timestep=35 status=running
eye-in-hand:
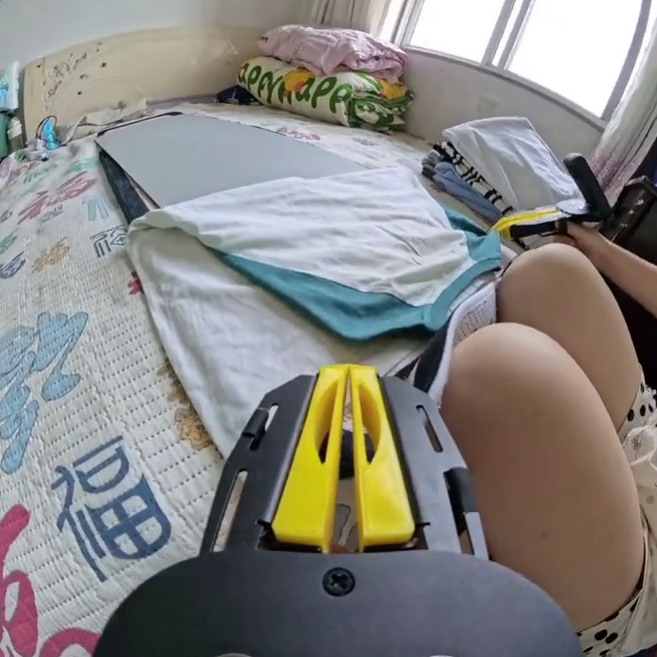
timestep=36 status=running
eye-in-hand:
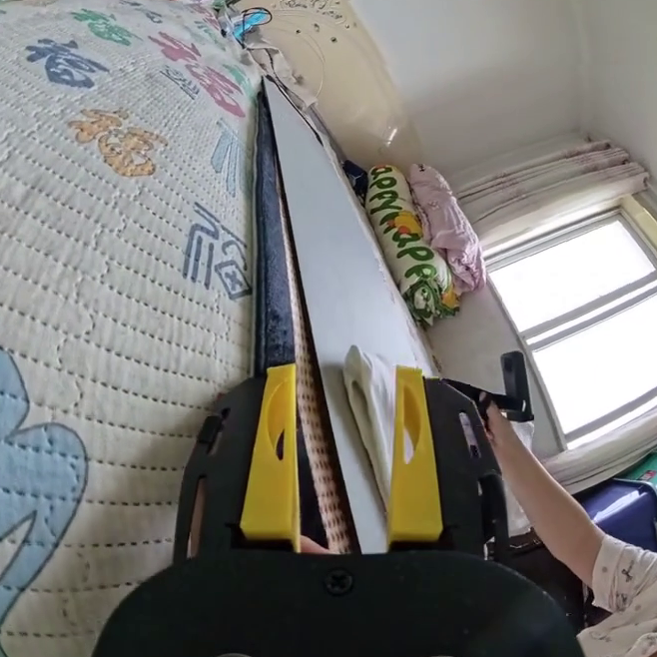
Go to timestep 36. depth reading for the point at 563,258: 218.1 cm.
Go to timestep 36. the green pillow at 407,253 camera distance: 180.4 cm.
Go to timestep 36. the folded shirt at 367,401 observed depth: 29.0 cm.
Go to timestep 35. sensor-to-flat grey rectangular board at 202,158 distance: 68.4 cm.
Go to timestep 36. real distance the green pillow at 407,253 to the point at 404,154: 146.1 cm.
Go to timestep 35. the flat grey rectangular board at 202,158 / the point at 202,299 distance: 60.8 cm.
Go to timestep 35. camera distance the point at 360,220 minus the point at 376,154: -56.0 cm.
